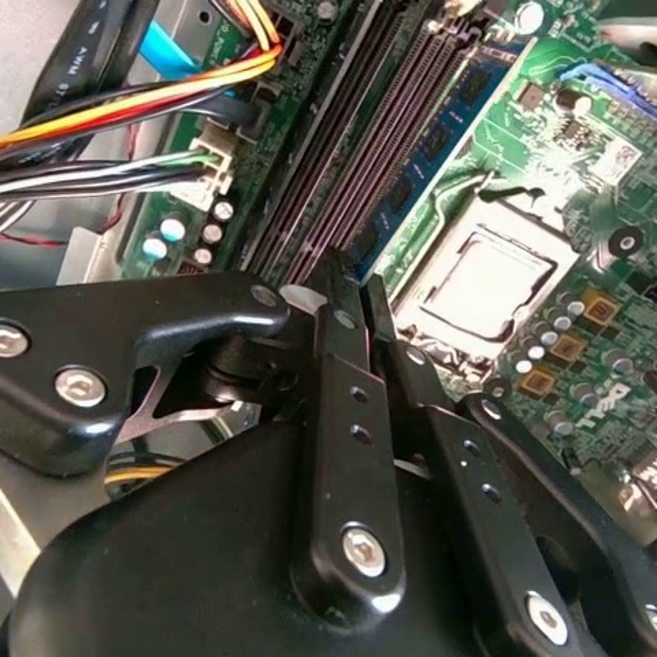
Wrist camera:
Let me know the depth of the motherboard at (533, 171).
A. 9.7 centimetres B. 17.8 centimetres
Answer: B.
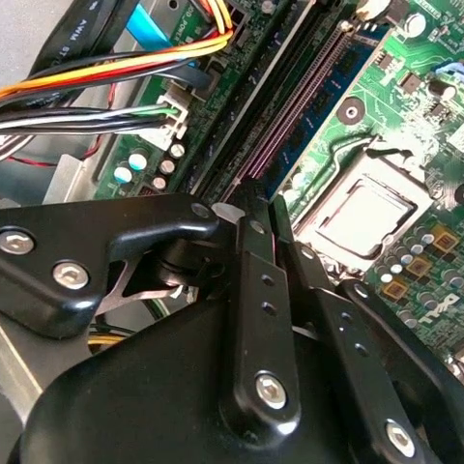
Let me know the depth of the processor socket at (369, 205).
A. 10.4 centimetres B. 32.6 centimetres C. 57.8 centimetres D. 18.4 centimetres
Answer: D.
